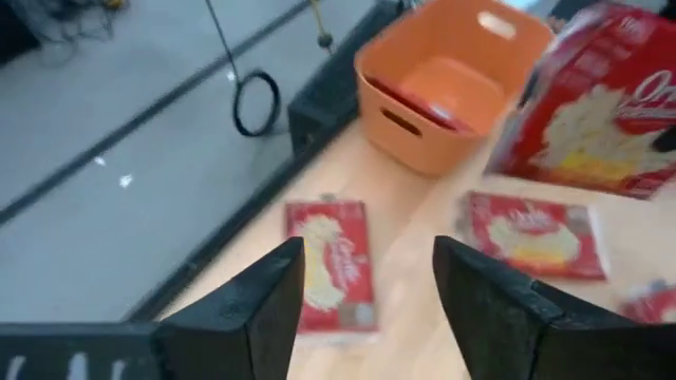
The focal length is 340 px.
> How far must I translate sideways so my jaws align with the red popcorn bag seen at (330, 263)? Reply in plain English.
The TCP must translate sideways to align with the red popcorn bag seen at (330, 263), by 0.9 in to the left.
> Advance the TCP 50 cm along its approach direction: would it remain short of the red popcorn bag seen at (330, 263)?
nope
